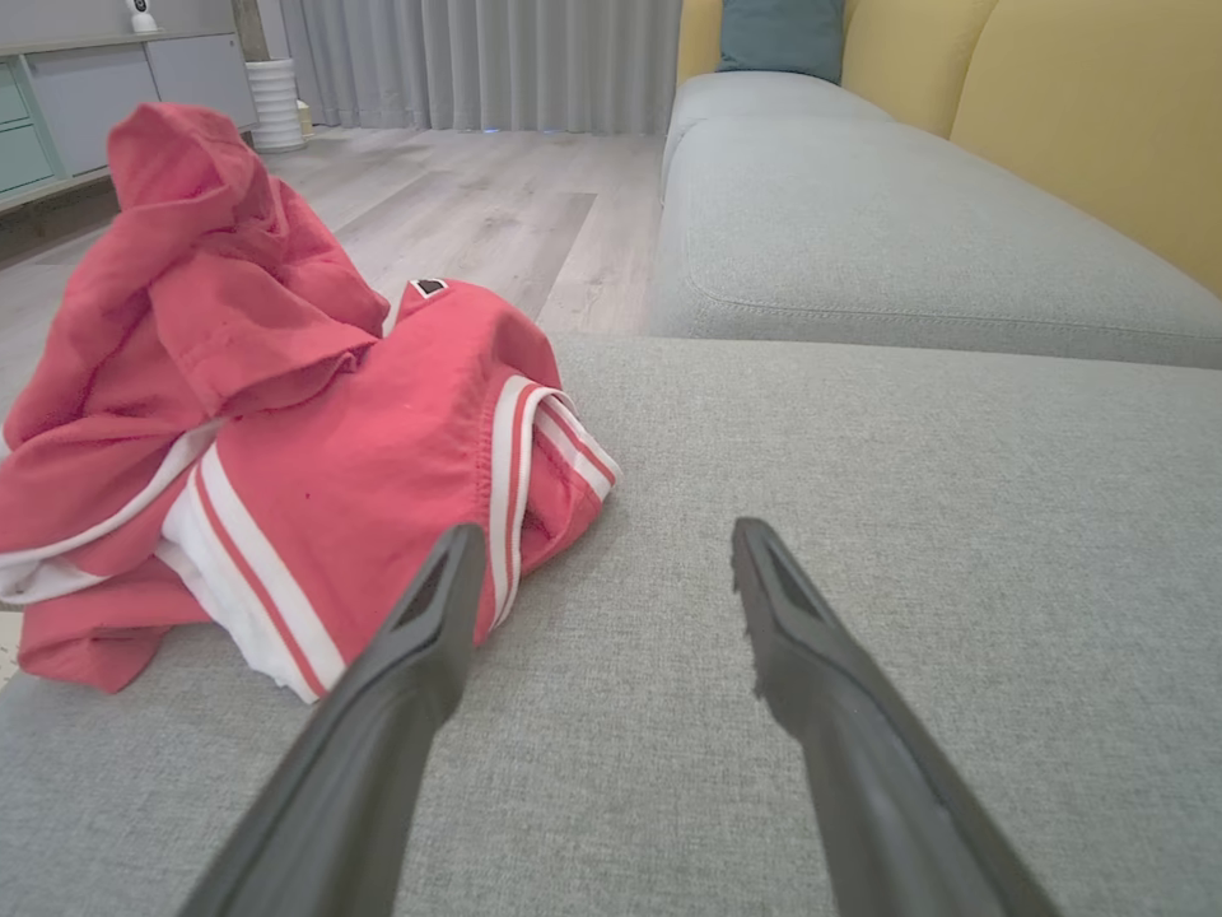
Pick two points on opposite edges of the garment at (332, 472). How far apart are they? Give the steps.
True size ≈ 17.4 cm
Edges: (39, 361), (552, 556)
Size in the image = sqrt((552 - 39)^2 + (556 - 361)^2) = 549 px
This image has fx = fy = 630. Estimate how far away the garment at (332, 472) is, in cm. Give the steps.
Depth = focal length * true size / size in the image = 630 * 17.4 / 549 = 20.0 cm
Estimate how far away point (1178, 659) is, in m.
0.196
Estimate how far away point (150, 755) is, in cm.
18.6
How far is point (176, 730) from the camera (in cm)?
19.2
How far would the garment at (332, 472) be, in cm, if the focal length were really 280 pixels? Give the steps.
Depth = focal length * true size / size in the image = 280 * 17.4 / 549 = 8.9 cm
